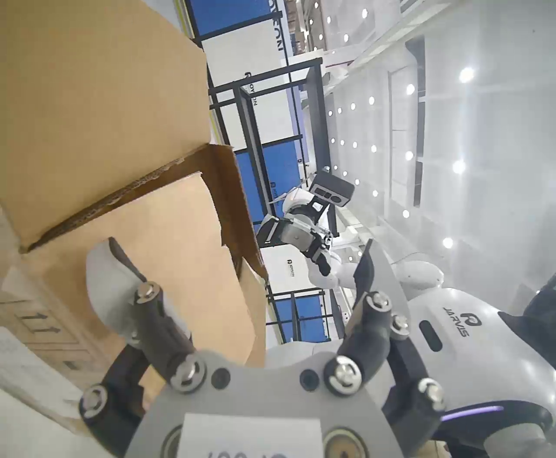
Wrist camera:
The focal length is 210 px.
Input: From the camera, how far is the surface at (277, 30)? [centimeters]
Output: 226.2cm
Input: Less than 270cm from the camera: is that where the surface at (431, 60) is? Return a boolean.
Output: false
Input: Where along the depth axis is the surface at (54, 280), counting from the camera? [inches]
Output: 3.3in
